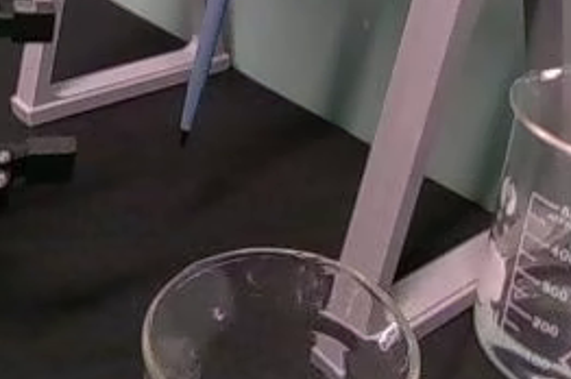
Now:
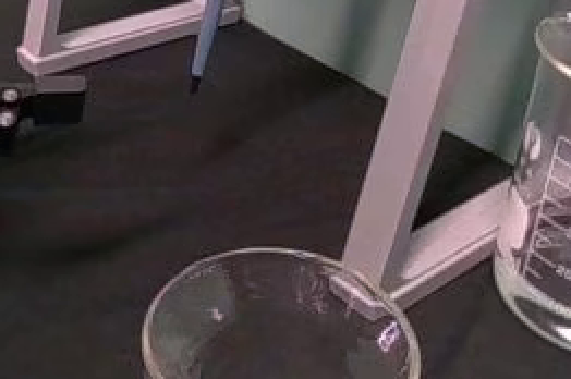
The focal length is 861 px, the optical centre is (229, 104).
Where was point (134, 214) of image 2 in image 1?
[124, 265]
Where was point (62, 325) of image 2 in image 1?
[52, 377]
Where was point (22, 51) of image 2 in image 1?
[16, 100]
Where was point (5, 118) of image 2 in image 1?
out of view
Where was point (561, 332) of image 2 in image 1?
out of view
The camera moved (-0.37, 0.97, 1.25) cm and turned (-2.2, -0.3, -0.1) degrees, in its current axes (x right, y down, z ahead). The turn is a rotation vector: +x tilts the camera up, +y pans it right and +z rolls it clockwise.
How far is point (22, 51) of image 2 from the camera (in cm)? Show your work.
In image 1: (16, 100)
Lens distortion: small
Without the rotation = (16, 100) rotated by (2.2, 0.3, 0.1) degrees = (21, 67)
Parallax in y = 67 − 51 = 16 px
Pixels from centre = 67 − 104 = -37 px
Depth = (focal length × move down − pixels from centre × move ahead) ÷ parallax = (861 × 0.97 − (-37) × 1.25) ÷ 16 = (835.17 − (-46.25)) ÷ 16 = 881.42 ÷ 16 = 55.1 cm
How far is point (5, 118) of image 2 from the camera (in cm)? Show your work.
In image 1: out of view, so can't triangulate
Estimated depth ≈ 28.9 cm
